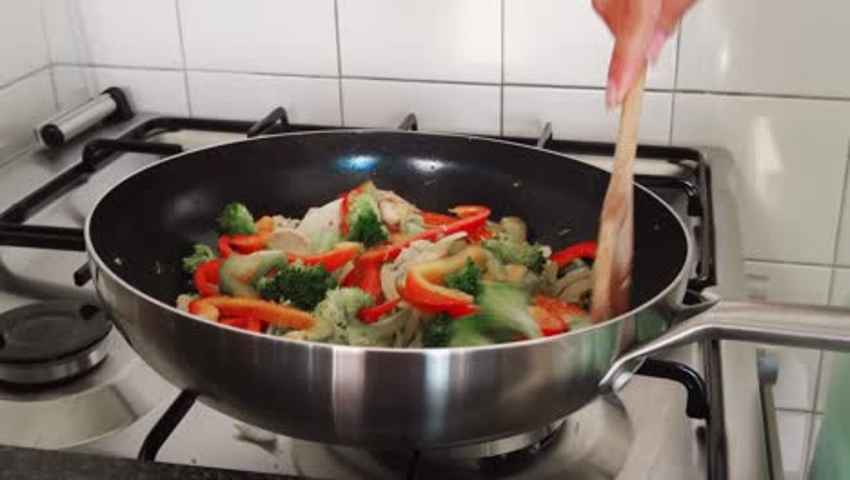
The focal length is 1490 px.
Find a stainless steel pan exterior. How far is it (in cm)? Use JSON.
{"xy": [375, 373], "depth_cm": 62.5}
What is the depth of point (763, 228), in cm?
100.6
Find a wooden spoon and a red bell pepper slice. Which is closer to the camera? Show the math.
Wooden spoon: at (618, 217), depth ≈ 70.2 cm
Red bell pepper slice: at (431, 235), depth ≈ 82.1 cm
Compare the depths: 70.2 < 82.1
Closer: wooden spoon
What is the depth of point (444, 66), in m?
1.021
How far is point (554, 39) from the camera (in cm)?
99.3
